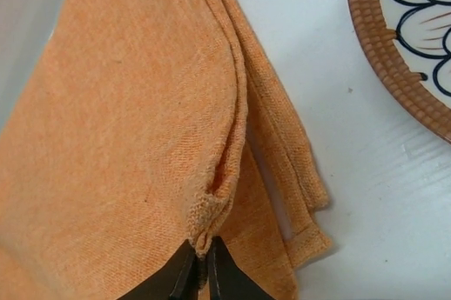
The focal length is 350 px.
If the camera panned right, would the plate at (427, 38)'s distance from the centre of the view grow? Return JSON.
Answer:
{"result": "no"}
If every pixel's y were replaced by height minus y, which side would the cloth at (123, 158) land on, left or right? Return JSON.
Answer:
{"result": "left"}
